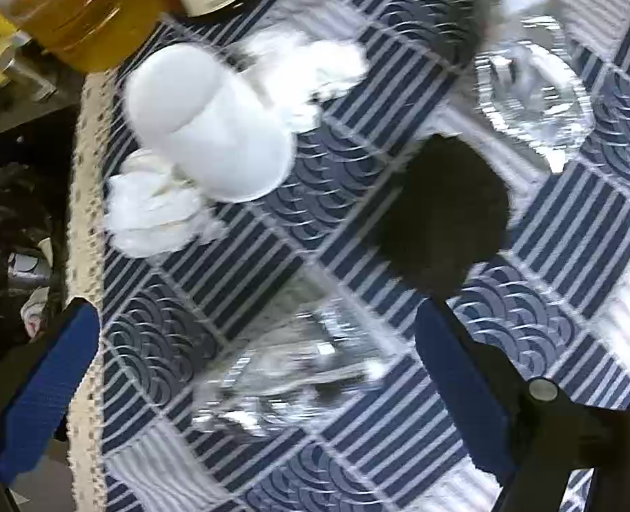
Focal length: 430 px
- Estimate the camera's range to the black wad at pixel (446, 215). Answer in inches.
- 7 inches
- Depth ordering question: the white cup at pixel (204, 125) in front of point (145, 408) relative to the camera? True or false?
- True
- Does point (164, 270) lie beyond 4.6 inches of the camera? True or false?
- True
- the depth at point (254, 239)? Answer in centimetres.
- 26 centimetres
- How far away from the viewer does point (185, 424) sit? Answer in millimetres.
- 257 millimetres
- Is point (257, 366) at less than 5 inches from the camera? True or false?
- False
